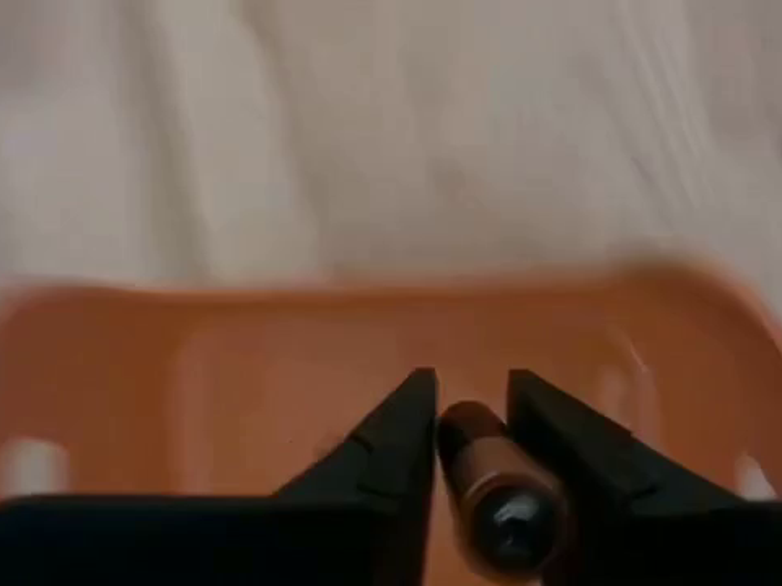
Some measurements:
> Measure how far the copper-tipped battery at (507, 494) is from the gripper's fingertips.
Roughly 4.0 centimetres.
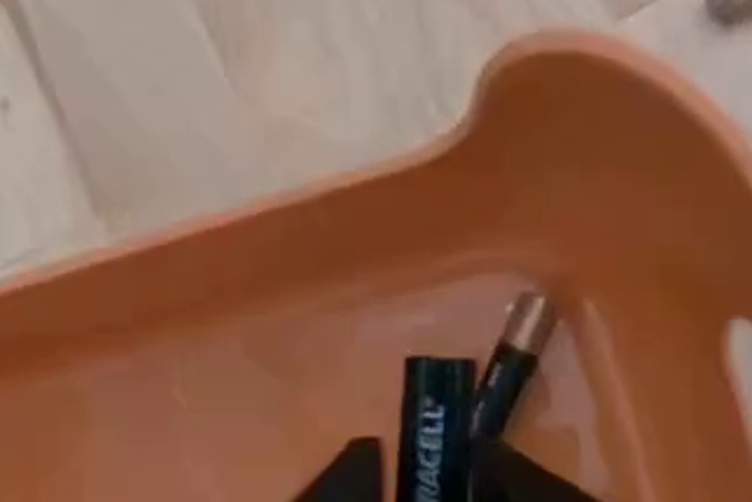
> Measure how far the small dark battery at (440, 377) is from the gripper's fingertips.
Roughly 1.4 centimetres.
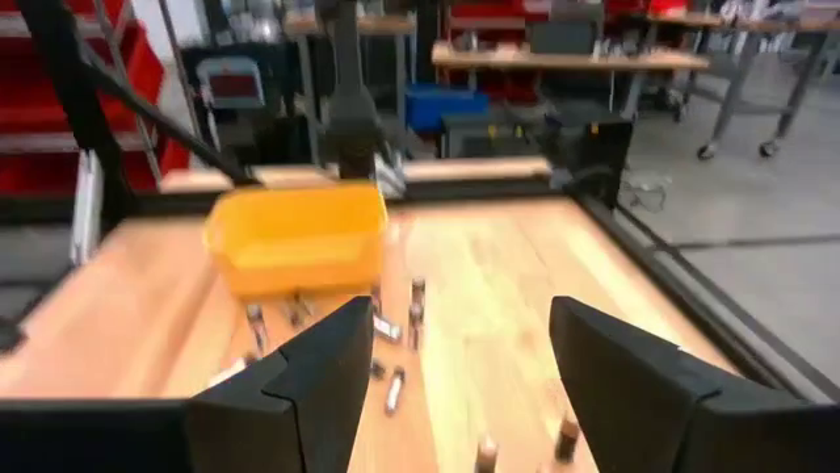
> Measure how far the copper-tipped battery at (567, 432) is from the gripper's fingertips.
Roughly 26.9 centimetres.
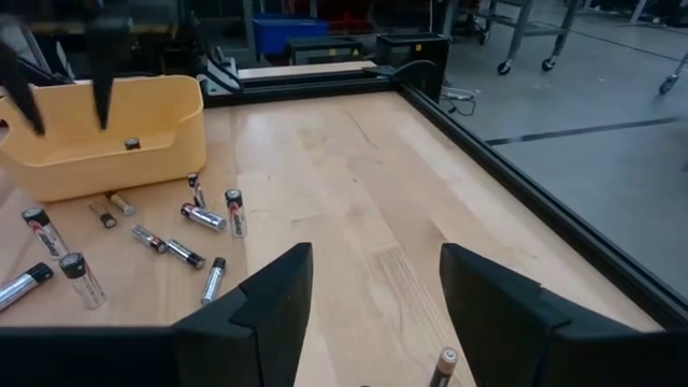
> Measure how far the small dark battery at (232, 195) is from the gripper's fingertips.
Roughly 23.3 centimetres.
